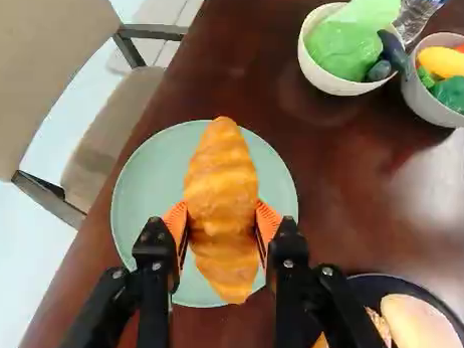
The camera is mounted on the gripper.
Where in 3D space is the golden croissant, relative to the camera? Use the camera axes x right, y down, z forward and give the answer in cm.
(0.0, 0.7, 17.0)
